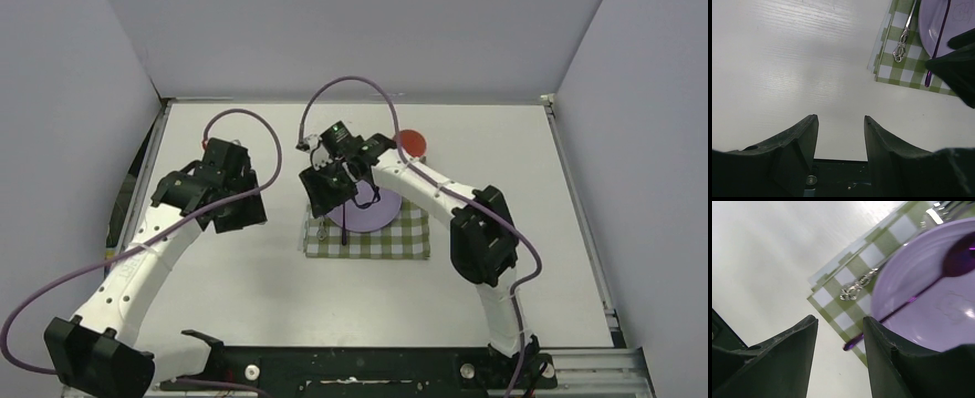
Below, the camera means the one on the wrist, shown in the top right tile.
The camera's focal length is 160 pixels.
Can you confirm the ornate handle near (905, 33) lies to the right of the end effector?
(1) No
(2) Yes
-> (2)
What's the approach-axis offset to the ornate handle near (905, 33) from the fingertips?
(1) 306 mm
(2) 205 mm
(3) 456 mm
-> (2)
